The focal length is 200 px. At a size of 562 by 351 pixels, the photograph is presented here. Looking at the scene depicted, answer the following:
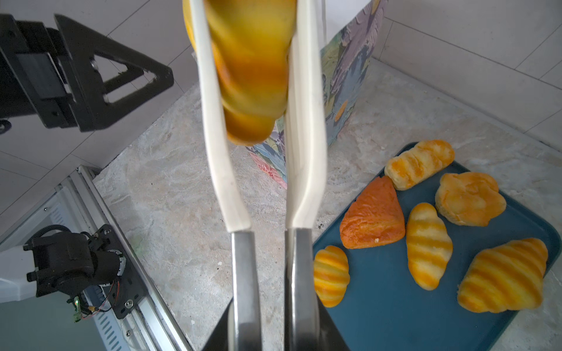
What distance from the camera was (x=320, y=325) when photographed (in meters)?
0.067

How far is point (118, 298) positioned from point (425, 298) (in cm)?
57.9

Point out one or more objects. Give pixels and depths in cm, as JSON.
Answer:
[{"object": "darker orange triangle", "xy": [373, 215], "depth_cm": 33.8}, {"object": "teal tray", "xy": [395, 303], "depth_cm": 33.0}]

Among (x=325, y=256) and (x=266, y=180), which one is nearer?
(x=325, y=256)

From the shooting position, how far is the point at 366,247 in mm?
353

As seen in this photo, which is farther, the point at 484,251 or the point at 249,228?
the point at 484,251

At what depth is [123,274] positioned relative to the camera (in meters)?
0.424

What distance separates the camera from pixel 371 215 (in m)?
0.339

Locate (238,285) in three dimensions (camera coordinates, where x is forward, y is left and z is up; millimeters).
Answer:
(60, 10, -27)

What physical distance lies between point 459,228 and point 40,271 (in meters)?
0.678

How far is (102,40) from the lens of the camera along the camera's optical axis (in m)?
0.144

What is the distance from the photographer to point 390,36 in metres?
0.458

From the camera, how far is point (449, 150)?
34.8 cm

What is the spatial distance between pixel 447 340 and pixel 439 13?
53.5 centimetres

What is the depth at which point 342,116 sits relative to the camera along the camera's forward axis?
1.228ft

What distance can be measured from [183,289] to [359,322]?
337mm

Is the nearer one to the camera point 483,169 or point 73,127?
point 73,127

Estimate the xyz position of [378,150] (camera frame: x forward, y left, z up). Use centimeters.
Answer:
(42.2, -23.1, 7.8)
